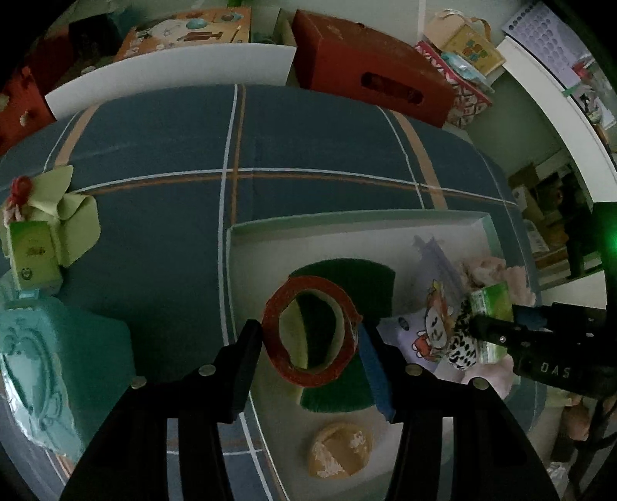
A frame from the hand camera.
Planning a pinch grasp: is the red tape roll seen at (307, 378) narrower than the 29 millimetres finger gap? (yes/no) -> No
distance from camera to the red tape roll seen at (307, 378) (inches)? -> 4.4
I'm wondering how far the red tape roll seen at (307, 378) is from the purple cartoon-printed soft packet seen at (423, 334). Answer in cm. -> 7.2
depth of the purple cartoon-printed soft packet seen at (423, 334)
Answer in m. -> 0.125
